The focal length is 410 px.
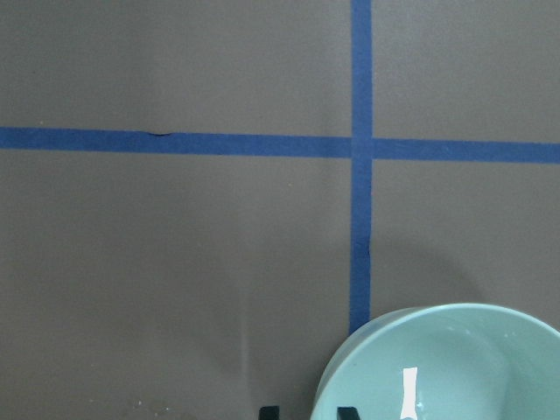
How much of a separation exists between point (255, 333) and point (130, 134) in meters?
0.103

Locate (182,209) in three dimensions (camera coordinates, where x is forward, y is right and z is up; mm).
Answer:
(177, -43, 1)

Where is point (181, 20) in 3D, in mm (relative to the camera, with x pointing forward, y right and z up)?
(173, -42, 81)

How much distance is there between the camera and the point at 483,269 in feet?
0.614

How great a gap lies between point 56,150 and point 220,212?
74 mm

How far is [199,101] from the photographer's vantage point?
0.175 metres

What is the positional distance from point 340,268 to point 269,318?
0.039 meters

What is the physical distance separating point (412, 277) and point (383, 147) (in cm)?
6.1

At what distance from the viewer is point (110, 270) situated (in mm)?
177

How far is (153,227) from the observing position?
0.177m

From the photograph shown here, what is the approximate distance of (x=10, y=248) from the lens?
170mm

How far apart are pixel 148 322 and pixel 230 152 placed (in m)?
0.083

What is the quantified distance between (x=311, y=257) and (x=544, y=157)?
0.390 feet

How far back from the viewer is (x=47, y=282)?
0.174 m

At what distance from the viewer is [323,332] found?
18.4 centimetres

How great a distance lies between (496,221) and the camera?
0.613 feet

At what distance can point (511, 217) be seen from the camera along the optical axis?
0.187 meters

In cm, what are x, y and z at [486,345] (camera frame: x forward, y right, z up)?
(18.6, 9.4, -6.1)
